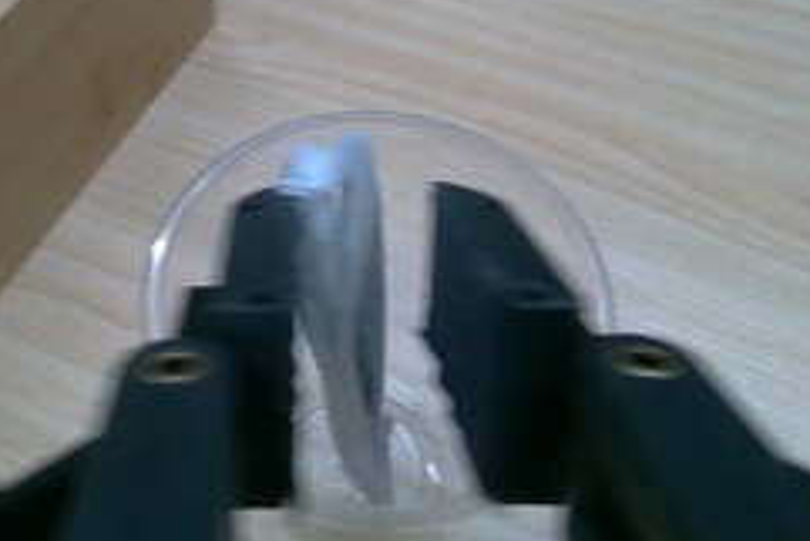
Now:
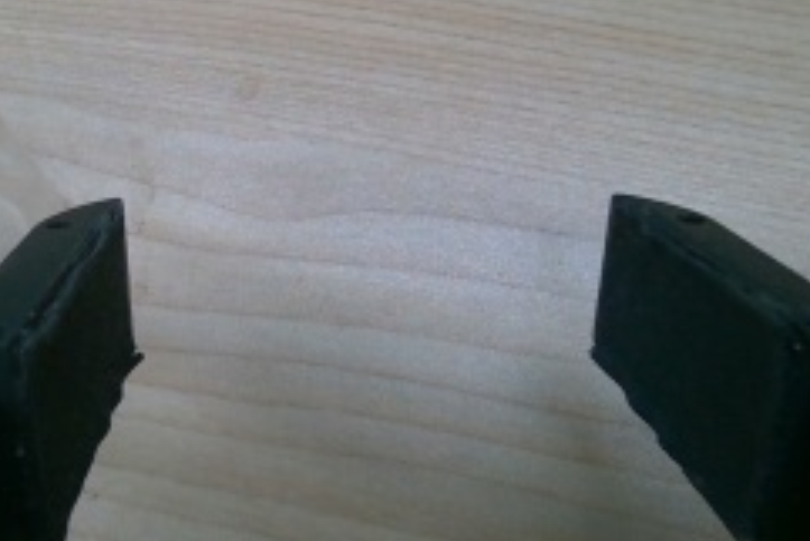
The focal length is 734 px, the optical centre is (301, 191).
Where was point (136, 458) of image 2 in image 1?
out of view
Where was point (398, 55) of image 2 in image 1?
hidden
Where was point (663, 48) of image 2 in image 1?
out of view
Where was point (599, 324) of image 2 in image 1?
on the gripper
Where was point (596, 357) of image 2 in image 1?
on the gripper
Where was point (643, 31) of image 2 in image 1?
out of view
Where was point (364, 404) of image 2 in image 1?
out of view
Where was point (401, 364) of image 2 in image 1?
out of view
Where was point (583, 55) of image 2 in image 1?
out of view
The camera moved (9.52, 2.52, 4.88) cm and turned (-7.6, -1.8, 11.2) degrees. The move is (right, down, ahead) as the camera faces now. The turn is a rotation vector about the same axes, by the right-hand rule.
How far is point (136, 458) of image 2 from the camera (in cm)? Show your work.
Same point in image 1: out of view, so can't triangulate
Estimated depth ≈ 12.2 cm
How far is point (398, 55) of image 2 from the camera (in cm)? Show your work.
Same point in image 1: hidden, so can't triangulate
Estimated depth ≈ 15.4 cm
